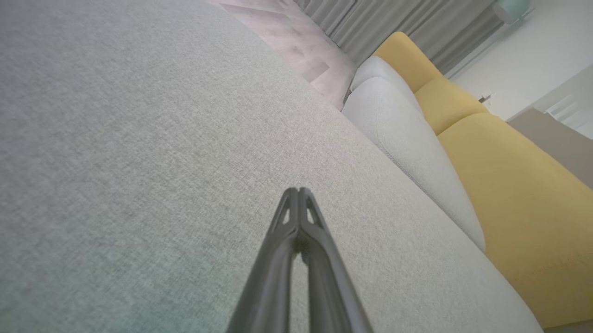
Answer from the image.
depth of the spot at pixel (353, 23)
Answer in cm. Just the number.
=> 304.5
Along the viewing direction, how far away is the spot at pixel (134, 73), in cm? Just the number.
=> 16.1
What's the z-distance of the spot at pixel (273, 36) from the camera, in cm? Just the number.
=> 160.4
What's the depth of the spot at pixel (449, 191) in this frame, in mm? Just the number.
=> 682
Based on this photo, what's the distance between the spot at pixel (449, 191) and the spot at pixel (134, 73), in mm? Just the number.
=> 791
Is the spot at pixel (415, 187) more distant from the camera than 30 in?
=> Nope.
